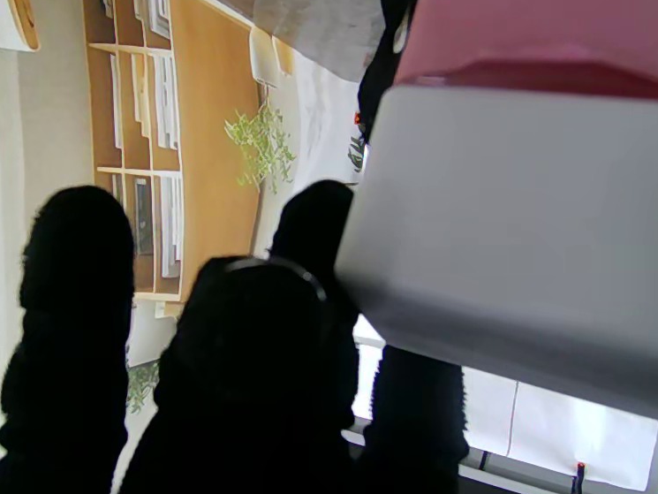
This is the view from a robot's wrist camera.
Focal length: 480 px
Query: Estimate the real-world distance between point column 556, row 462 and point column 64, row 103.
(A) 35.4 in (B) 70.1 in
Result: (B)
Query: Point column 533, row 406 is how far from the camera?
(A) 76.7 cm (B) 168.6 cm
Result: (B)
